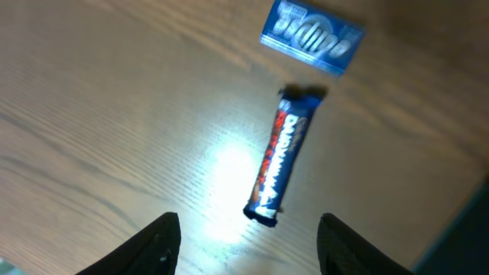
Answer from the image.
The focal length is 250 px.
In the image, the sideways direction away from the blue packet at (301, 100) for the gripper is left.
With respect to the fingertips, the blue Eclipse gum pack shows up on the right side of the frame.
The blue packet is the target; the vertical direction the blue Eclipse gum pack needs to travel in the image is down.
